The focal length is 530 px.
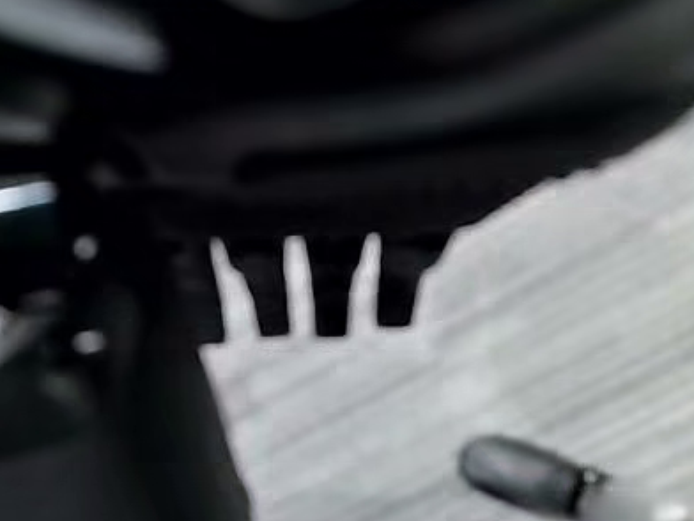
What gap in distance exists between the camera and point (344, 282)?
0.133 m

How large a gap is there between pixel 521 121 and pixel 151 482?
5.6 centimetres

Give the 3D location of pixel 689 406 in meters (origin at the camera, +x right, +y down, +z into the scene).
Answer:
(0.375, 0.161, 0.582)

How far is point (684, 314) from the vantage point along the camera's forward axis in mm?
603

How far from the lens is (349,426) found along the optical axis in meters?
0.643

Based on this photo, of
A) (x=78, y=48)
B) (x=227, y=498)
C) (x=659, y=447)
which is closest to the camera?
(x=78, y=48)

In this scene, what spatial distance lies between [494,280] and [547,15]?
2.026 feet

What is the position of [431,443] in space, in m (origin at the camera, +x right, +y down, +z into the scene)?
(0.101, 0.219, 0.618)

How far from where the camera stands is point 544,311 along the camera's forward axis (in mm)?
630

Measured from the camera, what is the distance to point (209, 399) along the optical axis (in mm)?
69

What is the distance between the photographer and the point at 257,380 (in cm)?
68.4

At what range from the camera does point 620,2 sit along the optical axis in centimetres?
5.2

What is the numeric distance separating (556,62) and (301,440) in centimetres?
65.3

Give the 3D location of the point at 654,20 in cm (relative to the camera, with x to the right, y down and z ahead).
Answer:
(2.8, -2.2, 5.4)

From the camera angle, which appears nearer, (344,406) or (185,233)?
(185,233)

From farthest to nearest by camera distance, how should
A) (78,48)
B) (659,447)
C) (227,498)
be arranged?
(659,447) → (227,498) → (78,48)

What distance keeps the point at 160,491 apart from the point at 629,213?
0.677m

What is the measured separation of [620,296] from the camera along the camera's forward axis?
619 mm

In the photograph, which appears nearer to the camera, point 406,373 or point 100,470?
point 100,470

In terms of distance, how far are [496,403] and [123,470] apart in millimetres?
613

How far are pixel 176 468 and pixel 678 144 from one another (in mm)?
720

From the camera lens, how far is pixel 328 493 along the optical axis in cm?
63.4

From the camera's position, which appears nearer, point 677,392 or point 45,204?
point 45,204
